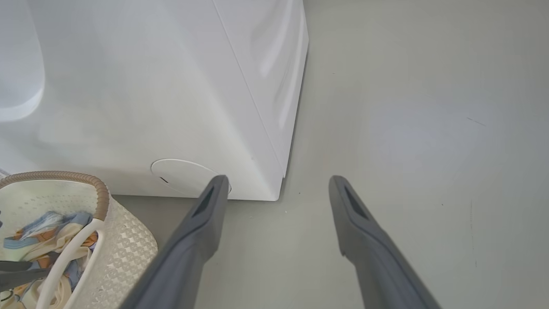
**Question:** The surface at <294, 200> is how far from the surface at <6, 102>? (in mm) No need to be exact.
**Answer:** 364 millimeters

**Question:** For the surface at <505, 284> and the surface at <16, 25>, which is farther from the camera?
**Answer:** The surface at <505, 284>

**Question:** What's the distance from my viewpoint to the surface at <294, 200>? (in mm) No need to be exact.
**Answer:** 350 millimeters

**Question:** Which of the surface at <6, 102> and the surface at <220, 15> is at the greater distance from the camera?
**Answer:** The surface at <6, 102>

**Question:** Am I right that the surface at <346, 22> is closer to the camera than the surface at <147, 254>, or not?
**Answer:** Nope

